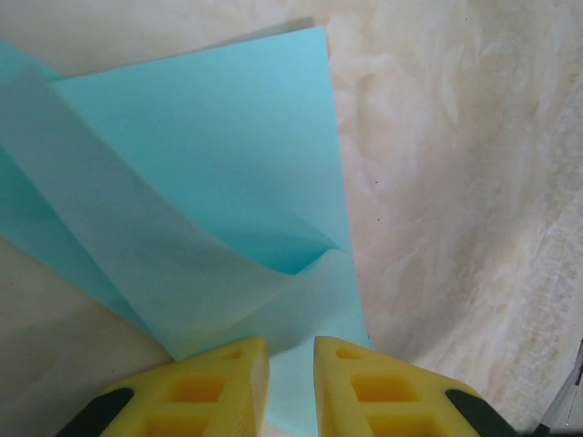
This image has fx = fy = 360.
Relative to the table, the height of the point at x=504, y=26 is 0.0 inches.
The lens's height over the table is 2.6 inches.
